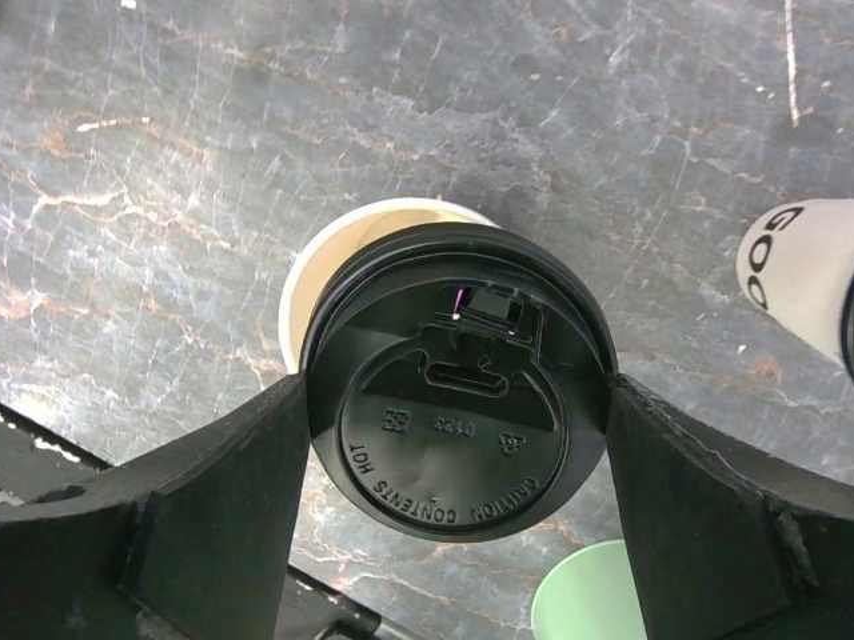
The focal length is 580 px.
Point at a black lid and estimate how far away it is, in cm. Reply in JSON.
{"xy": [461, 356], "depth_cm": 14.2}
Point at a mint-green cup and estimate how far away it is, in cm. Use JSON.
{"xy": [586, 606], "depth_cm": 32.7}
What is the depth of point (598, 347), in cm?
14.7
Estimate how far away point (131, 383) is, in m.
0.30
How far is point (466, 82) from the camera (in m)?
0.28
